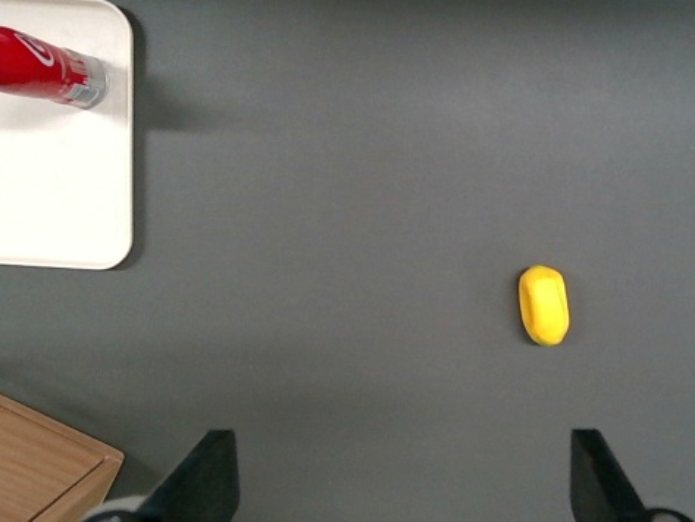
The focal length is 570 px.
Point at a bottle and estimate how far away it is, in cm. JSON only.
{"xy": [3, 58], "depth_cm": 43.3}
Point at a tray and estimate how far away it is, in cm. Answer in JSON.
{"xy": [41, 165], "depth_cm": 56.8}
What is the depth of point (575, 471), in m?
0.13
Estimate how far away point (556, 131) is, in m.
0.58
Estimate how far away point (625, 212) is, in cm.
59.4
